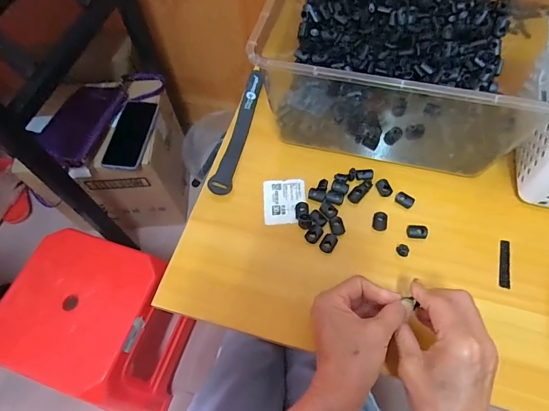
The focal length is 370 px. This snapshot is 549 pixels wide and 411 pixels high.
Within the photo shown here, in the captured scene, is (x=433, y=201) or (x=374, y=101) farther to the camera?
(x=374, y=101)

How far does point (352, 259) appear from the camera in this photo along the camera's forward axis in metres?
0.404

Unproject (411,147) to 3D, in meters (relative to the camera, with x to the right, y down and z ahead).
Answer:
(0.165, -0.070, 0.450)

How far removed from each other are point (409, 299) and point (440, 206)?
144 mm

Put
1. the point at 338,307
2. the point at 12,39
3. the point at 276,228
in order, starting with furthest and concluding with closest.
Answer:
1. the point at 12,39
2. the point at 276,228
3. the point at 338,307

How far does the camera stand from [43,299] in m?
0.632

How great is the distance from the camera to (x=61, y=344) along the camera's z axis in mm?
610

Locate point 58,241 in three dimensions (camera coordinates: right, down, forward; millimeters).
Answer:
(-384, 65, 662)

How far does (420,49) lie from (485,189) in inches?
7.94

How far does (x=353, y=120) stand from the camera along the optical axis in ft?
1.559

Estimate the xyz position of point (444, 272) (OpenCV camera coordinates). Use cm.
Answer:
(17.9, 7.1, 39.3)

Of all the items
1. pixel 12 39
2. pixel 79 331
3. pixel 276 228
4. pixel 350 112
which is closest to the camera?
pixel 276 228

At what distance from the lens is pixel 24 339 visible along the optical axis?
0.609 metres

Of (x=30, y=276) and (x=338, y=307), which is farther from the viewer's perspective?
(x=30, y=276)

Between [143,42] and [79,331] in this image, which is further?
[143,42]

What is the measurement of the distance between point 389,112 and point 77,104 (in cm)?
68.2

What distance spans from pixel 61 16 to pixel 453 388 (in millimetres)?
712

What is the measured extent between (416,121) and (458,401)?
314 millimetres

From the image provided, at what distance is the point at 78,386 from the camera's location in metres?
0.574

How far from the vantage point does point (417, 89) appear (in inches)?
12.82

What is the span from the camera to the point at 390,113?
473mm

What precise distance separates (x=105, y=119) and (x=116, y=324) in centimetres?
43.7

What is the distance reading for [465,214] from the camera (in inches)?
16.66
